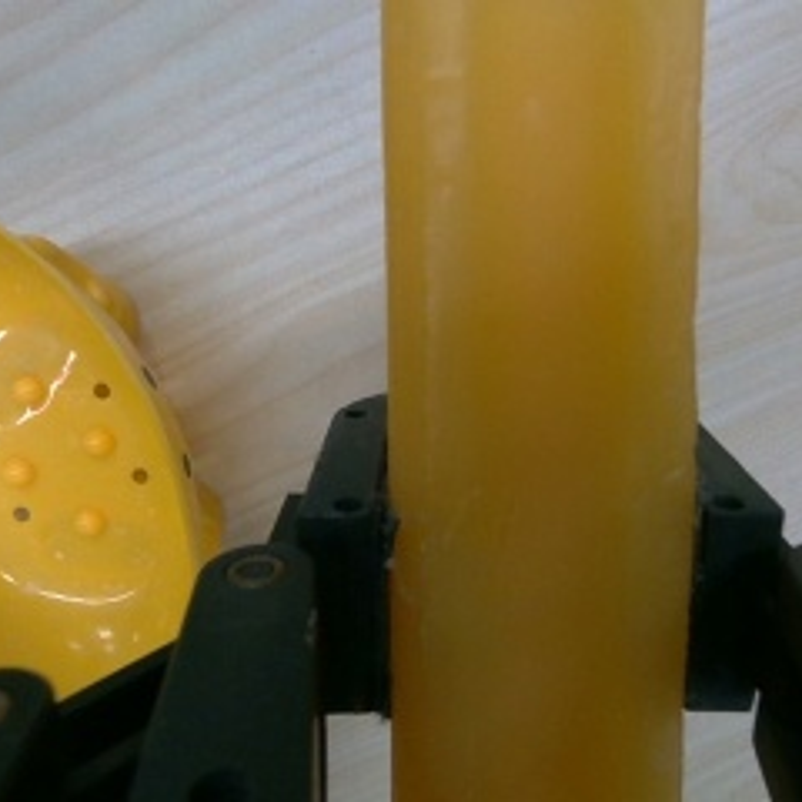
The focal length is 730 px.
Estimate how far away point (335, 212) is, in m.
0.201
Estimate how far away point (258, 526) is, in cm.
21.3
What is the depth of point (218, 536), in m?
0.206
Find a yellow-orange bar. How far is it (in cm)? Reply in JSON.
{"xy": [539, 88], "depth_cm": 6.4}
